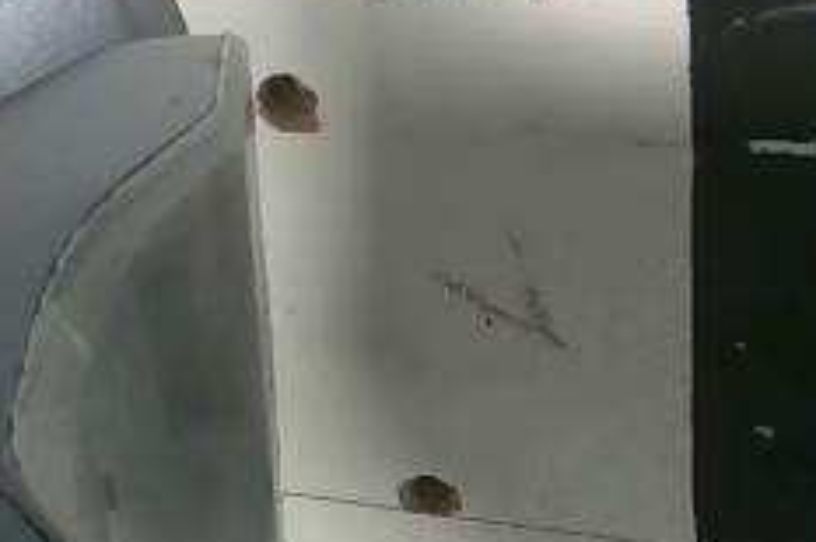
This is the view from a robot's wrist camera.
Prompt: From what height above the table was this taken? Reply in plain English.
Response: It's 15.5 centimetres up.

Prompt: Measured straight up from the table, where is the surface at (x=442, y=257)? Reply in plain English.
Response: Its height is 0.0 centimetres.

